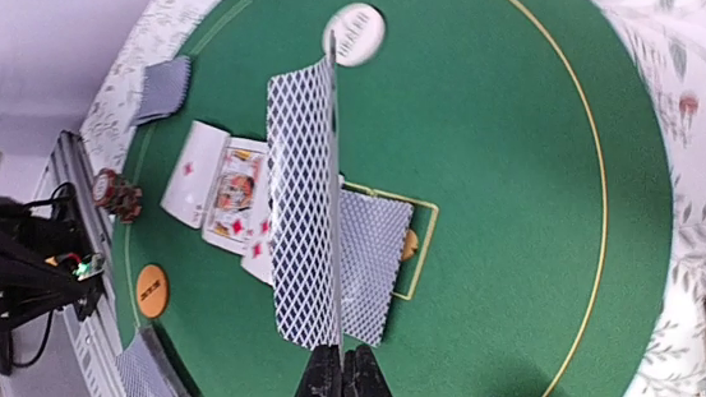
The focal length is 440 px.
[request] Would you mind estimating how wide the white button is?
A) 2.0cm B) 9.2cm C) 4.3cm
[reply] C)
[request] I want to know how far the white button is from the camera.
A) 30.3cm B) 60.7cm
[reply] A)
